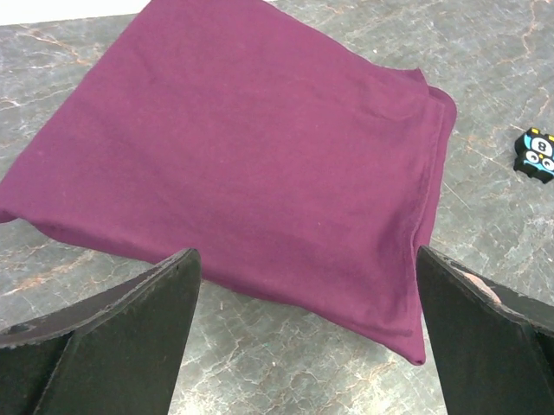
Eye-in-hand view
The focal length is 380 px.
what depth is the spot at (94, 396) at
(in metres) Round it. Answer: 0.08 metres.
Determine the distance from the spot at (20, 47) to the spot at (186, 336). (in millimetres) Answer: 486 millimetres.
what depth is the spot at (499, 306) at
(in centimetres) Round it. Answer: 8 centimetres.
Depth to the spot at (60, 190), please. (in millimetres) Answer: 302 millimetres.
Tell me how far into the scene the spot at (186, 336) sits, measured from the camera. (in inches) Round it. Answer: 5 inches.
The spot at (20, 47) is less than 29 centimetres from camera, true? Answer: No.
